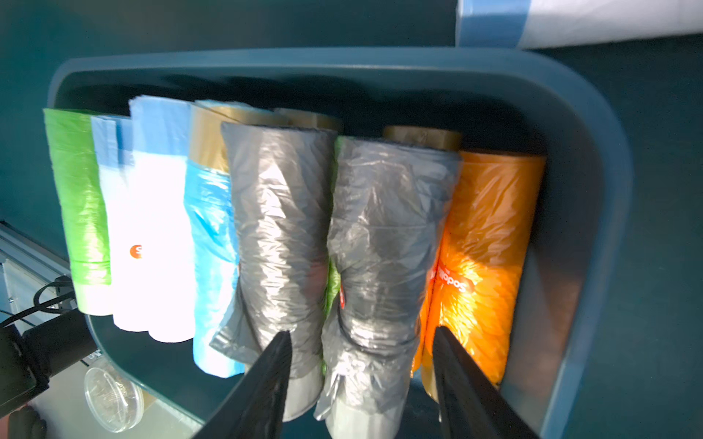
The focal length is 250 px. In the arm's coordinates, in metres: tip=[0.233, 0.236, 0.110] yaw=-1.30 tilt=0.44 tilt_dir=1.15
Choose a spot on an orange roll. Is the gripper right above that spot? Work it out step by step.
Orange roll: pixel (491, 227)
Spot straight below the gripper: (373, 328)
Offset right in the image ≈ 0.049 m
Offset up in the image ≈ 0.037 m
Image right, in the arm's axes = (cos(yaw), sin(yaw)) = (cos(-1.30), sin(-1.30)) = (0.267, -0.964)
Image up, in the arm's axes = (-sin(yaw), cos(yaw)) = (0.964, 0.267)
Move = offset right × image right + offset up × image up = 0.049 × (0.267, -0.964) + 0.037 × (0.964, 0.267) = (0.049, -0.037) m
New position = tip + move = (0.233, 0.236) + (0.049, -0.037) = (0.282, 0.199) m
Distance to move = √(0.049² + (-0.037)²) = 0.061 m
Lined up (within 0.02 m)? 0.061 ≥ 0.02, so no
